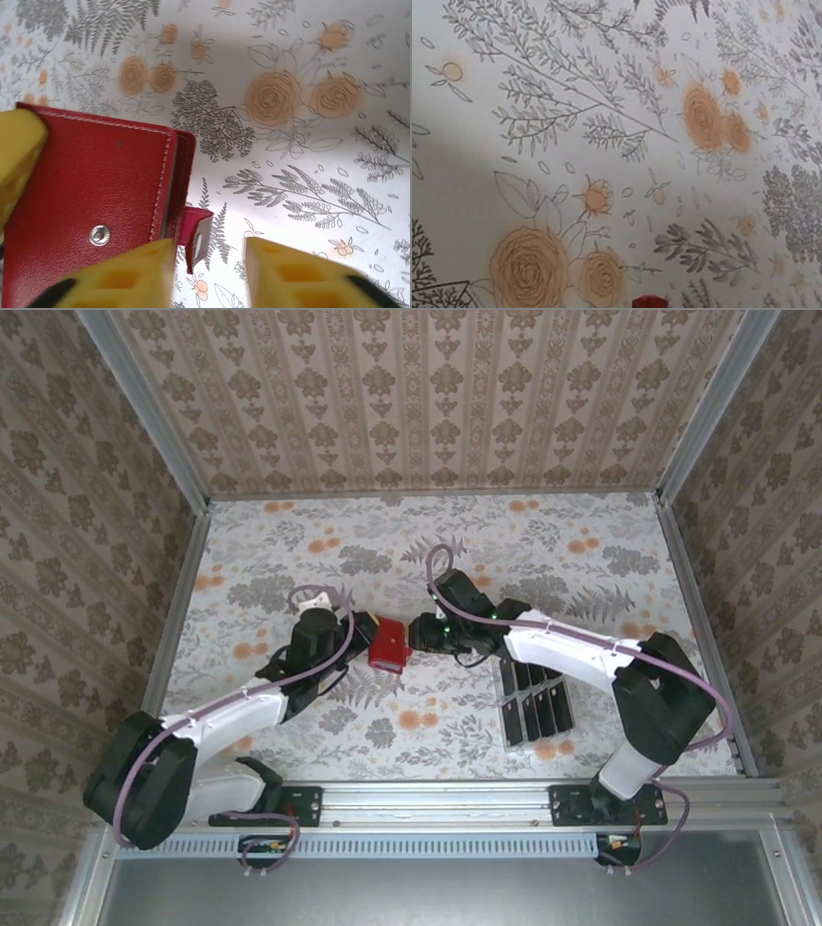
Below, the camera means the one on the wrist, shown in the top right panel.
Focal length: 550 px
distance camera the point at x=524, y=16 ~26 centimetres
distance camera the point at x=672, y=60 ~35 centimetres
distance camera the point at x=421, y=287 ~19 centimetres
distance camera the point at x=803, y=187 ~44 centimetres
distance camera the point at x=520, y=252 ~23 centimetres
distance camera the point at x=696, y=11 ~38 centimetres
